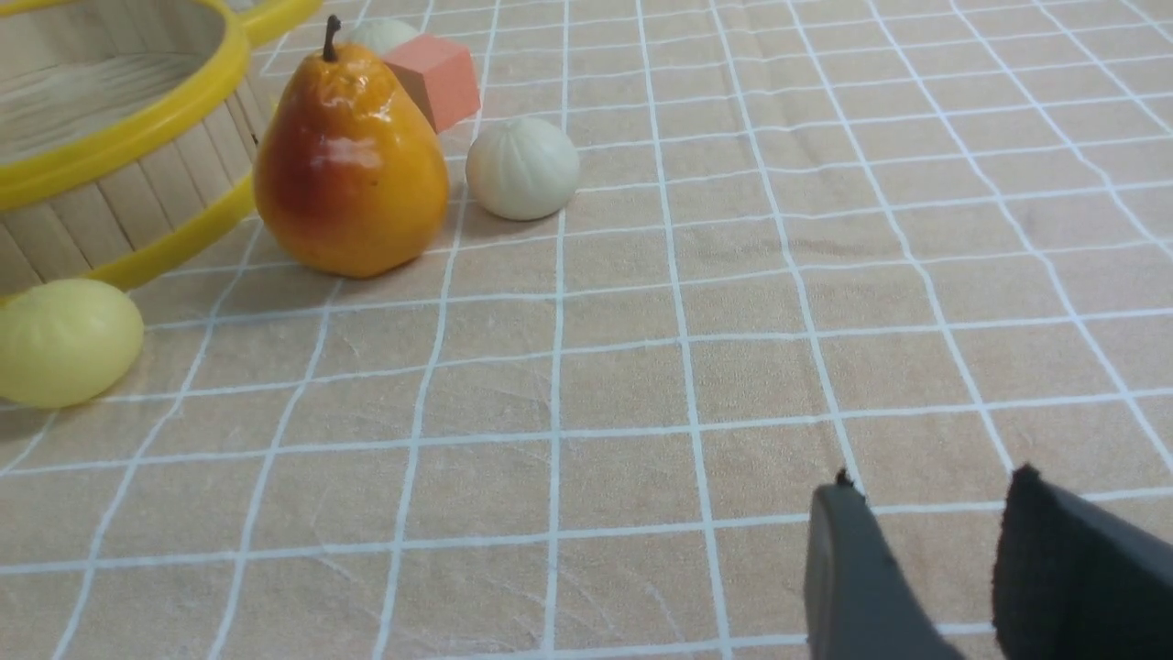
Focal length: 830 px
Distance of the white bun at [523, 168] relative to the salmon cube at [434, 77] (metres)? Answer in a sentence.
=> The distance separating the salmon cube at [434, 77] and the white bun at [523, 168] is roughly 0.099 metres.
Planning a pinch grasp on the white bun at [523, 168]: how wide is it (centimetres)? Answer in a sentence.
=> The white bun at [523, 168] is approximately 5.1 centimetres in width.
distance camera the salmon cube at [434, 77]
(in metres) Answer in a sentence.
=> The salmon cube at [434, 77] is at a depth of 0.419 metres.
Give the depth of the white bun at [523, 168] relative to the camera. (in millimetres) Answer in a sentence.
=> The camera is separated from the white bun at [523, 168] by 357 millimetres.
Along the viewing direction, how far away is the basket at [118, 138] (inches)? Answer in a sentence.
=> The depth of the basket at [118, 138] is 13.1 inches.
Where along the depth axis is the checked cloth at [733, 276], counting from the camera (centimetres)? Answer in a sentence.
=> In camera coordinates, the checked cloth at [733, 276] has a depth of 33.2 centimetres.
